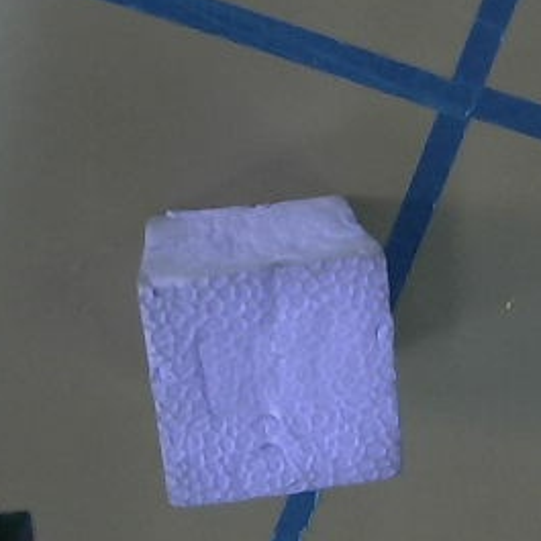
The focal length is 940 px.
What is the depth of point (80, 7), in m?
0.262
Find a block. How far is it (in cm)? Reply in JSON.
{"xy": [266, 311], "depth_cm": 22.0}
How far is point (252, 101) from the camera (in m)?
0.270
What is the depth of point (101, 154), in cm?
27.3
